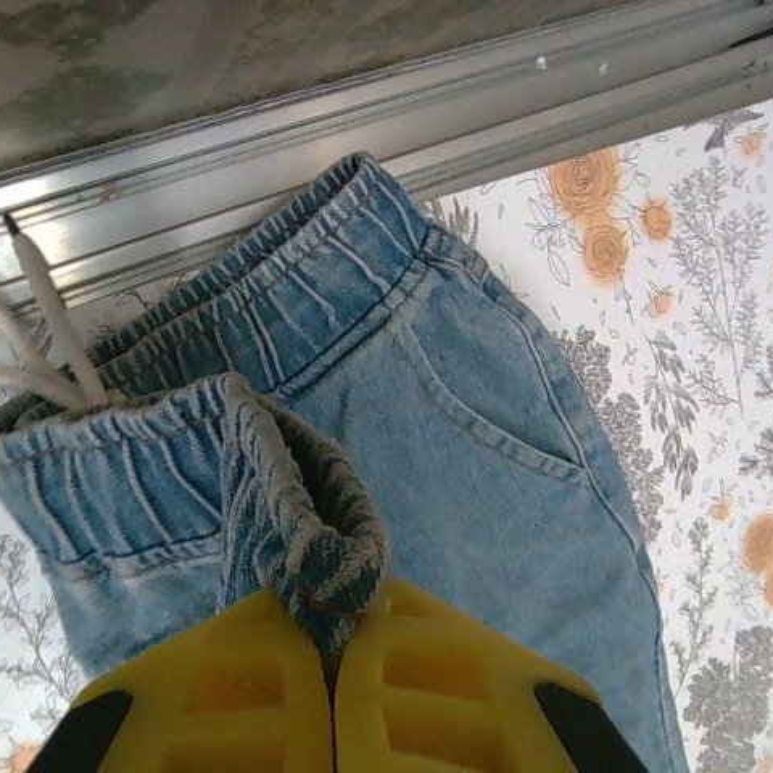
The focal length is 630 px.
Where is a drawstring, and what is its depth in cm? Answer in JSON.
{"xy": [42, 379], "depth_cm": 23.0}
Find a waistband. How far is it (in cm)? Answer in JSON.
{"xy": [310, 277], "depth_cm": 26.2}
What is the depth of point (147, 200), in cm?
29.0
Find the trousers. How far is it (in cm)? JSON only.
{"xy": [350, 334], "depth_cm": 26.9}
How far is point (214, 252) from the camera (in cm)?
26.8
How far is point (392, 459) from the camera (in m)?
0.28
